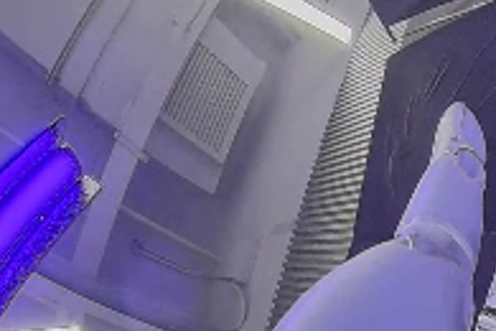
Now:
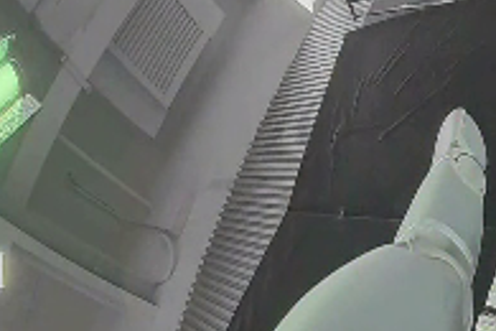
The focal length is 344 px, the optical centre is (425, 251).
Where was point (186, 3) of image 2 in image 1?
[227, 61]
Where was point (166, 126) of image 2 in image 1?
[224, 180]
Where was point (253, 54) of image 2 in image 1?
[298, 96]
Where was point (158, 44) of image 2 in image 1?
[206, 104]
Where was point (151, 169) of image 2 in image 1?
[213, 224]
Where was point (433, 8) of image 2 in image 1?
[471, 14]
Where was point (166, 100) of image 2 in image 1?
[221, 156]
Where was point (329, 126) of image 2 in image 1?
[384, 151]
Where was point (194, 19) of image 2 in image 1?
[237, 74]
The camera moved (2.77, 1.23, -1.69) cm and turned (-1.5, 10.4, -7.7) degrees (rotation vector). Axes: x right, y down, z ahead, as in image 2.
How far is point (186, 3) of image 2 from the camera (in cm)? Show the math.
Match in image 1: (227, 61)
Lens distortion: too large to triangulate
Estimated depth ≈ 169.0 cm
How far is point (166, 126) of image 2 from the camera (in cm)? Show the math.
Match in image 1: (224, 180)
Lens distortion: too large to triangulate
Estimated depth ≈ 177.6 cm
